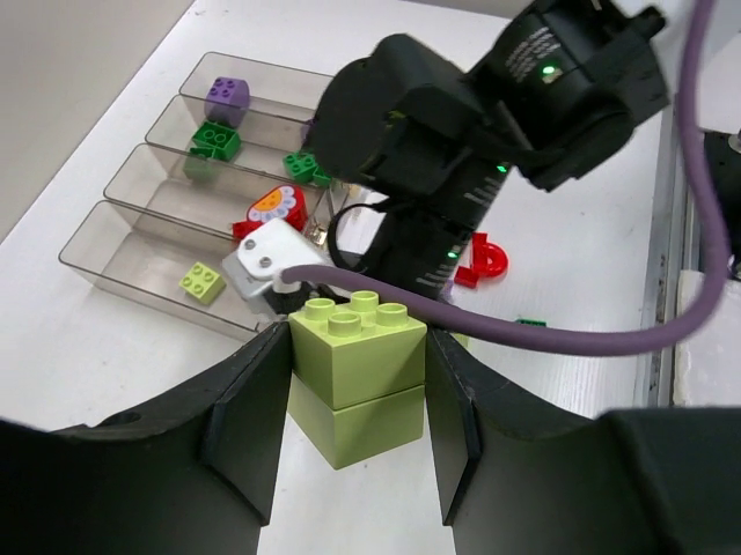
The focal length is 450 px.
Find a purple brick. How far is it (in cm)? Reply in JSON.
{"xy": [227, 101], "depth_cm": 54.9}
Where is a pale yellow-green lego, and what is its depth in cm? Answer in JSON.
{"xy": [202, 282], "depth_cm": 46.2}
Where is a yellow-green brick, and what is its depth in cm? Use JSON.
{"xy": [359, 349], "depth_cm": 12.2}
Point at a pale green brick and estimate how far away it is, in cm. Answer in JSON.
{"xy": [364, 430], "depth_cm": 13.1}
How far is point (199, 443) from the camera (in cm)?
7.2
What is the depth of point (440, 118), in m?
0.20
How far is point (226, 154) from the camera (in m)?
0.54
